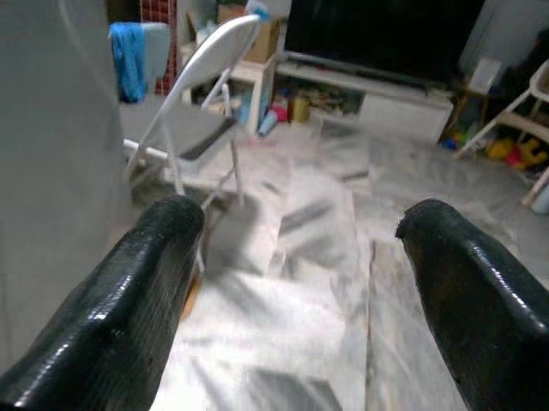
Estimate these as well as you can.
[request] what depth is the point at <238, 49> at
a) 38.3 in
b) 23.8 in
c) 14.8 in
[reply] a
[request] How far into the scene is the point at <378, 375>, counting from the camera?
a) 23.3 in
b) 36.2 in
[reply] b
[request] what is distance of the point at <179, 395> to the camera
a) 32.0 in
b) 17.9 in
[reply] a
[request] how about the point at <360, 369>, is it farther than 60 in from the camera
a) No
b) Yes
[reply] a
[request] Depth of the point at <238, 366> from the viewer?
a) 24.1 in
b) 50.3 in
c) 16.7 in
d) 34.8 in
[reply] d
[request] How far from the camera would you say the point at <145, 395> is?
a) 2.8 in
b) 6.2 in
c) 1.3 in
[reply] a
[request] Distance of the point at <455, 244> from the lens?
a) 6.0 in
b) 2.9 in
c) 12.4 in
[reply] b
